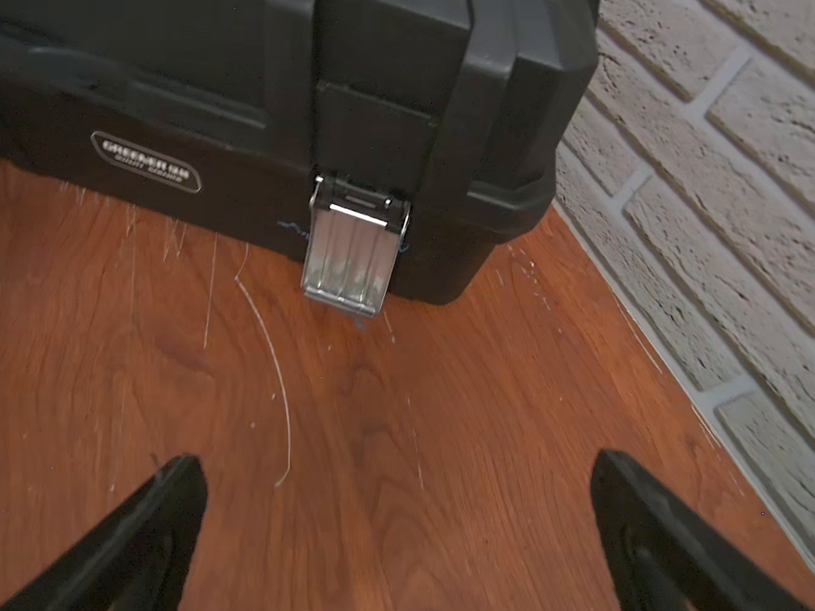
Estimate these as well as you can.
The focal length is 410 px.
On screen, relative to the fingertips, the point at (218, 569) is lower.
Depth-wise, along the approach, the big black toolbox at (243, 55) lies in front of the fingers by 11.0 cm.
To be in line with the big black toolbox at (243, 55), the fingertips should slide 6.3 cm to the left.
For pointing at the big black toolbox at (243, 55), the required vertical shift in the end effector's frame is up.
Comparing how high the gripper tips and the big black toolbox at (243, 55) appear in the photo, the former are lower.
